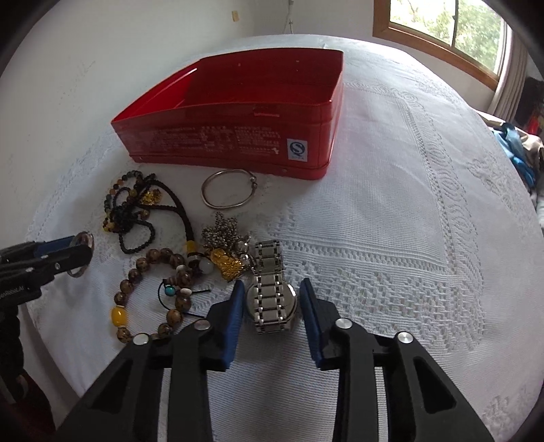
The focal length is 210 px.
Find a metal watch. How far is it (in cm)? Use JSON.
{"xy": [272, 301], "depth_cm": 11.0}
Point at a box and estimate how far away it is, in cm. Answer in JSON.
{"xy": [263, 111], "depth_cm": 12.3}
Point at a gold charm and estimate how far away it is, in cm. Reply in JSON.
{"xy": [231, 267], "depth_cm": 13.1}
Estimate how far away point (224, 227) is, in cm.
14.4
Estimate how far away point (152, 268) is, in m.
0.141
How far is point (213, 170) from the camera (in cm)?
18.7
